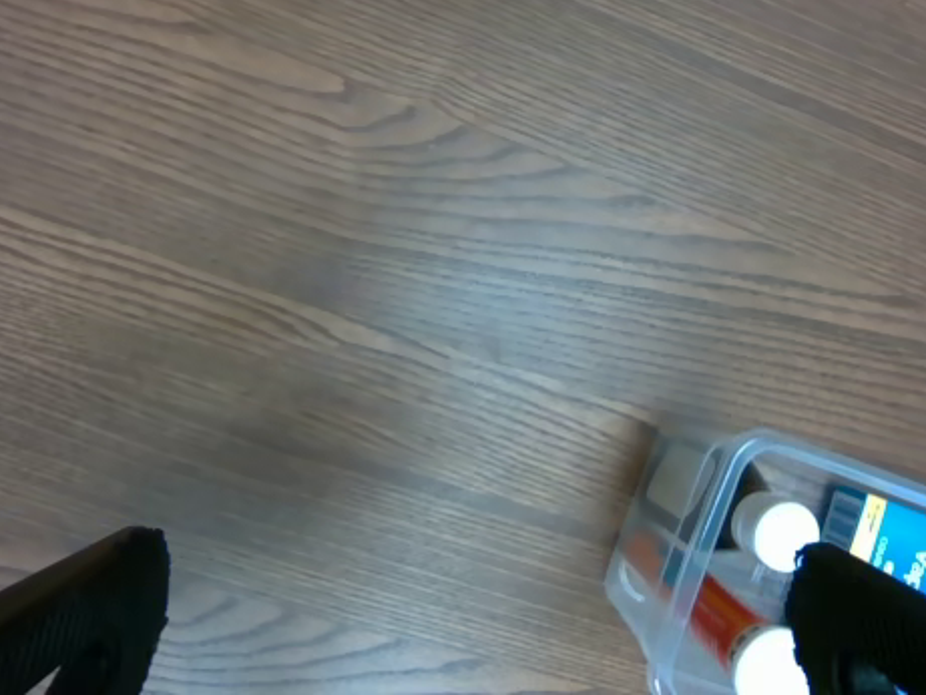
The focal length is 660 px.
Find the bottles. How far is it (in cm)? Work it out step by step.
Pixel: (776, 531)
Edge pixels: (753, 556), (793, 500)
Apparent size = √((793 − 753)² + (556 − 500)²) = 69 px
True size ≈ 2.9 cm
Distance = focal length × true size ÷ apparent size = 660 × 2.9 ÷ 69 = 27.7 cm
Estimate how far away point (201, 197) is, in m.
0.340
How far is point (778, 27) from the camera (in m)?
0.389
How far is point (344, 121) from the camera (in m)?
0.350
